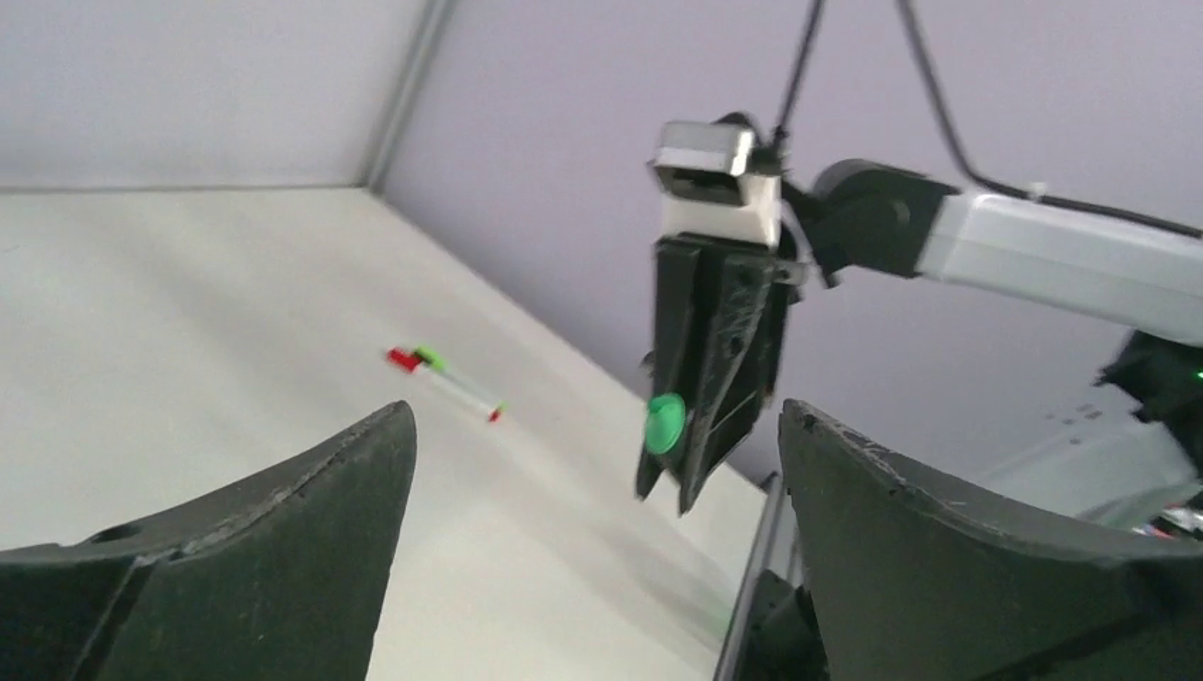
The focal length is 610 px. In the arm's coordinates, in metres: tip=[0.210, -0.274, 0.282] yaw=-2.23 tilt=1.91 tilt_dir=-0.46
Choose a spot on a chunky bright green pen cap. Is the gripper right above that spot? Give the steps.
Chunky bright green pen cap: pixel (666, 405)
Going straight down, the gripper lands: below the picture
Offset right in the picture ≈ 0.059 m
Offset up in the picture ≈ 0.109 m
Picture right, in the arm's axes = (cos(yaw), sin(yaw)) = (cos(-2.23), sin(-2.23)) = (-0.612, -0.790)
Picture up, in the arm's axes = (-sin(yaw), cos(yaw)) = (0.790, -0.612)
Move = offset right × picture right + offset up × picture up = 0.059 × (-0.612, -0.790) + 0.109 × (0.790, -0.612) = (0.050, -0.113) m
Target = tip + move = (0.210, -0.274) + (0.050, -0.113) = (0.260, -0.387) m
Distance to move = √(0.050² + (-0.113)²) = 0.124 m
Lined up (within 0.02 m)? 0.124 ≥ 0.02, so no
